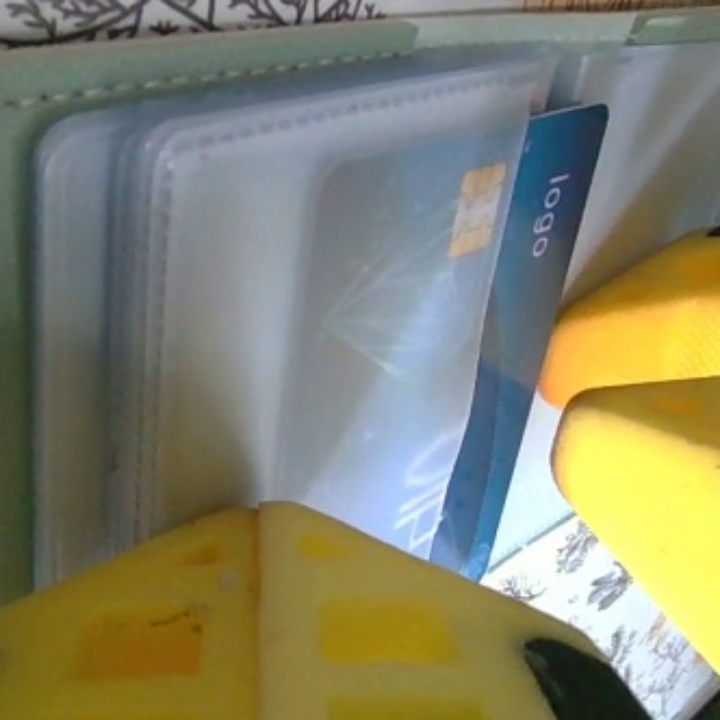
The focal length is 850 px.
State the gripper-frame displacement from the fingertips to the blue credit card at (551, 174). In centimetres, please.
right 3.8 cm, up 3.2 cm, forward 3.3 cm

Find the distance between the grey-green soft card holder at (692, 76) and the camera. In centimetres, please.
13.6 cm

Tell me the horizontal and vertical moves to align the end effector with the grey-green soft card holder at (692, 76). In centimetres, please.
right 7.1 cm, up 3.6 cm

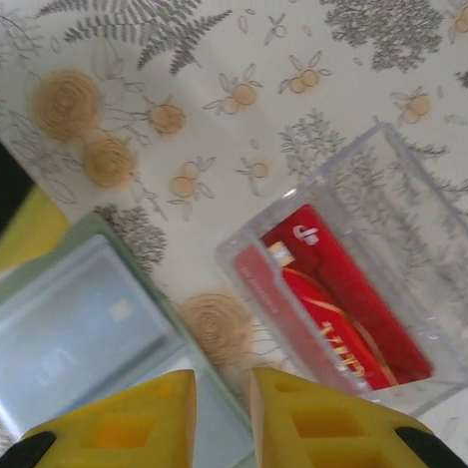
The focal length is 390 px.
Find the distance between the red credit card at (370, 341) and the camera. In centimetres, please.
16.7 cm

